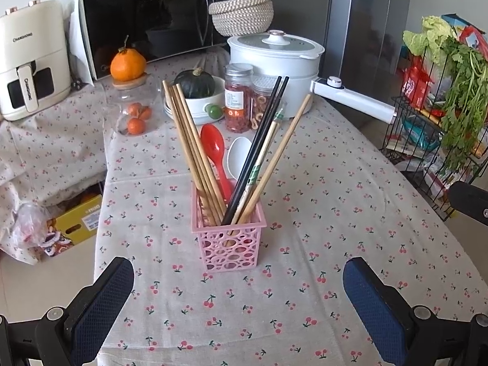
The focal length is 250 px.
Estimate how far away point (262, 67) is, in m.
0.495
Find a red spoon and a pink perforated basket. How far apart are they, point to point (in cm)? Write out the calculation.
Red spoon: at (212, 139), depth ~ 29.0 cm
Pink perforated basket: at (228, 248), depth ~ 28.2 cm
Gap across the image ~ 12.7 cm
Depth gap = 29.0 - 28.2 = 0.8 cm
Distance = sqrt(gap across the image**2 + depth gap**2) = sqrt(12.7**2 + 0.8**2) = 12.7 cm
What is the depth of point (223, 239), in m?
0.269
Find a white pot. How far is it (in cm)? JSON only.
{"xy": [275, 53], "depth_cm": 46.5}
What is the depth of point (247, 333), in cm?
25.9
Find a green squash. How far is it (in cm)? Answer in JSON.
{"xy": [198, 85], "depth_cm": 53.4}
